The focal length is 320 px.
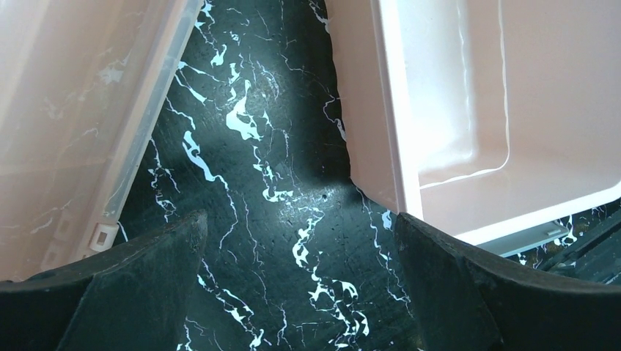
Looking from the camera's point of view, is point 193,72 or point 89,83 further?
point 193,72

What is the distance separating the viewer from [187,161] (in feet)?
0.972

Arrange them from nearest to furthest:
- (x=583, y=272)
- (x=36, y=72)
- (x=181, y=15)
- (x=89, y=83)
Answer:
(x=36, y=72), (x=89, y=83), (x=181, y=15), (x=583, y=272)

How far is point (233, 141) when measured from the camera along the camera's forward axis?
30.6cm

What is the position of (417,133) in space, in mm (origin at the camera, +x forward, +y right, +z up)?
(359, 120, 47)

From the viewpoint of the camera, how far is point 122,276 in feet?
0.262

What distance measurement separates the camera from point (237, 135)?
1.006 ft

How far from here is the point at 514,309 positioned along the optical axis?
0.216 feet

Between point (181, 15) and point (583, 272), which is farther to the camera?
point (583, 272)

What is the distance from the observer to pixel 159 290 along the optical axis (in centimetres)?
10.0

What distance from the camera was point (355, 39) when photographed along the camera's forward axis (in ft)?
0.815

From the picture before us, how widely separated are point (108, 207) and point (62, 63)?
0.303ft

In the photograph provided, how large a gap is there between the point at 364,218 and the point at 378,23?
0.220 metres

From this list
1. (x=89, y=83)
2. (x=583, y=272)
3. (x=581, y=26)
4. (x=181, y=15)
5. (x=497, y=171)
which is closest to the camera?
(x=89, y=83)

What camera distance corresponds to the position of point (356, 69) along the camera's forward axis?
25.9cm

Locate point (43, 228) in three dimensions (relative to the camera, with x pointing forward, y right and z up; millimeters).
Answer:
(147, -128, -25)

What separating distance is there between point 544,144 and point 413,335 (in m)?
0.264

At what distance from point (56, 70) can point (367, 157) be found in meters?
0.217

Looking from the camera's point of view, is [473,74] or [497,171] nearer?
[497,171]

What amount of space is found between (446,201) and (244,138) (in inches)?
7.64

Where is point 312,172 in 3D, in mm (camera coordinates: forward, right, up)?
(333, 2, 3)

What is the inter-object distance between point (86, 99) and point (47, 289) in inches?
4.48

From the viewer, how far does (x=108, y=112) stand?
16.0 centimetres
